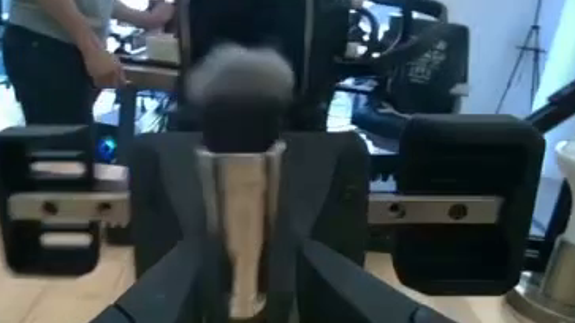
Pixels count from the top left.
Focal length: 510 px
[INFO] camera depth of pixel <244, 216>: 11.5 centimeters
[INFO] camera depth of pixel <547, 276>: 56.4 centimeters
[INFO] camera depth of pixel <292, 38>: 18.8 centimeters
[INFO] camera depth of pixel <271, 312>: 11.7 centimeters
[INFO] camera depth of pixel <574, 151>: 52.1 centimeters
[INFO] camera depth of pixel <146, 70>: 170.7 centimeters
